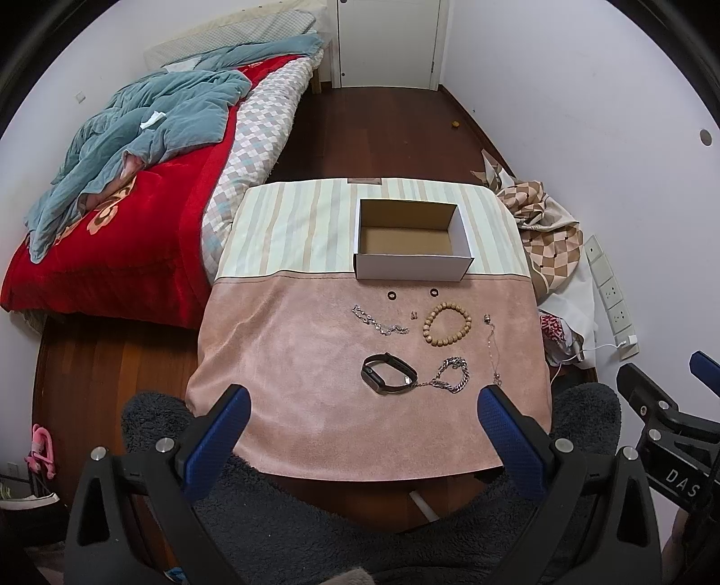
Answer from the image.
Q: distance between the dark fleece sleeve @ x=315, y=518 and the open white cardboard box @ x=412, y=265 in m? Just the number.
0.375
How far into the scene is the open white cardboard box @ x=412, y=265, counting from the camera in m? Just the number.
0.410
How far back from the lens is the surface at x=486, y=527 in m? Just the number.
0.236
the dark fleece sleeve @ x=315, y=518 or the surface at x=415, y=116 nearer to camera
dark fleece sleeve @ x=315, y=518
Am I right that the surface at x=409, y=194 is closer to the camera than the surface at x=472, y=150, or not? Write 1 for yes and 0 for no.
1
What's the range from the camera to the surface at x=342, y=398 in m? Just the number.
0.364
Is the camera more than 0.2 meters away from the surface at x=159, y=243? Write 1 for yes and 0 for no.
1
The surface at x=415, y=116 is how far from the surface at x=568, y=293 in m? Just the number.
1.544
